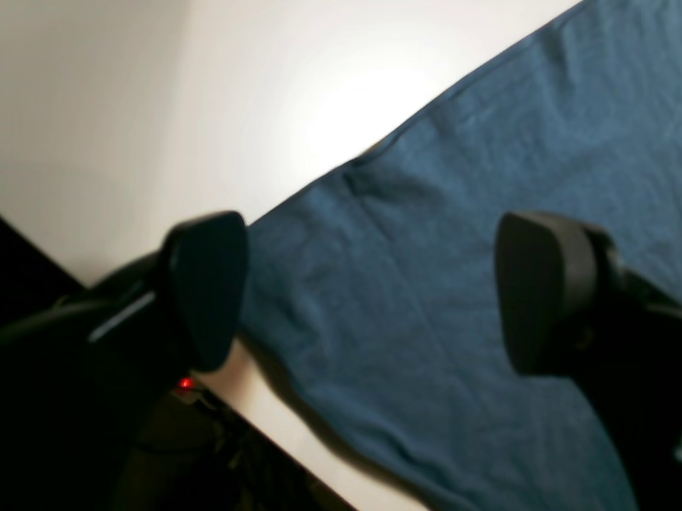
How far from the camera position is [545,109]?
239mm

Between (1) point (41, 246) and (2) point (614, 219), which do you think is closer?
(1) point (41, 246)

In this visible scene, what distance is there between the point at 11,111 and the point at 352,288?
0.476 ft

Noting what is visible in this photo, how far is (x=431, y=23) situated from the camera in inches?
8.31

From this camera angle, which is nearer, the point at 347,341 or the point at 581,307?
the point at 581,307

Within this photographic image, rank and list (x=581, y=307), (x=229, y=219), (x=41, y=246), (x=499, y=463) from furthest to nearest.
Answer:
(x=499, y=463) > (x=41, y=246) > (x=229, y=219) > (x=581, y=307)

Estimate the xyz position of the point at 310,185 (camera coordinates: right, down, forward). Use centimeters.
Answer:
(-1.3, -3.2, 18.2)

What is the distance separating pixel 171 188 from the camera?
0.164 m

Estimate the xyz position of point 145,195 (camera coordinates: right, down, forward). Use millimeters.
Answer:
(-77, -24, 161)

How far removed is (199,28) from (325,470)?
20.6 cm

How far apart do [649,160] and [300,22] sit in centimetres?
28.3

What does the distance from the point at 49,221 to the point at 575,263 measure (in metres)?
0.170

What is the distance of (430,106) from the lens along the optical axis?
0.681 ft

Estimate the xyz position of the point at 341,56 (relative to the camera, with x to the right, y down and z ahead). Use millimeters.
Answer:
(1, -98, 191)

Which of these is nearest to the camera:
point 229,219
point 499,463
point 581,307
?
point 581,307

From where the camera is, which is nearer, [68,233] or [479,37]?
[68,233]

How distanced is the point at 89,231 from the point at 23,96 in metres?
0.051

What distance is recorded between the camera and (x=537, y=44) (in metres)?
0.237

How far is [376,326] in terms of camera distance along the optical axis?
193 mm

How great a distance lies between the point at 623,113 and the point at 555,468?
0.259 metres

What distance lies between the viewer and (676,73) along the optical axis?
299 mm

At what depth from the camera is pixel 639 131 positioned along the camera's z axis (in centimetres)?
27.8

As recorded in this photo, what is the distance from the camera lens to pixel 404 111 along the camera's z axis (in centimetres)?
20.4
